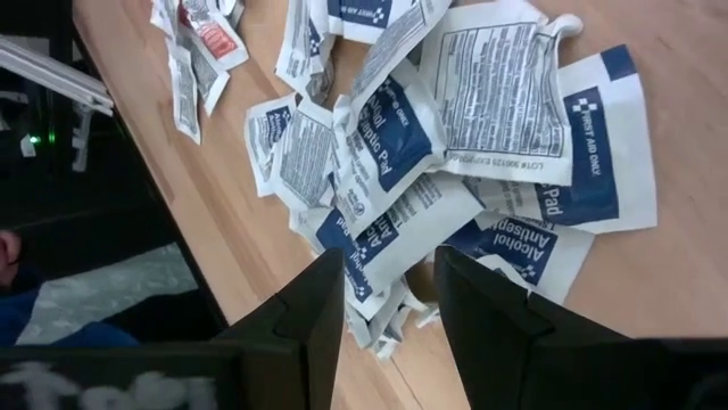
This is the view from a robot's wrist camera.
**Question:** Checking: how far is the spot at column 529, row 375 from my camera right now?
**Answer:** Its depth is about 2.5 inches.

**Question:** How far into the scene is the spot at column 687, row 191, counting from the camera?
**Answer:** Roughly 3.5 inches.

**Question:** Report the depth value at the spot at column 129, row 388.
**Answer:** It's about 1.4 inches away.

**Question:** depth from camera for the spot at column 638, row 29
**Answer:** About 3.5 inches.

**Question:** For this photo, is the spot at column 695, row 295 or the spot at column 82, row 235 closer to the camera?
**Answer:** The spot at column 695, row 295 sits closer.

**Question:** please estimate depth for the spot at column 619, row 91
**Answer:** 3.4 inches.

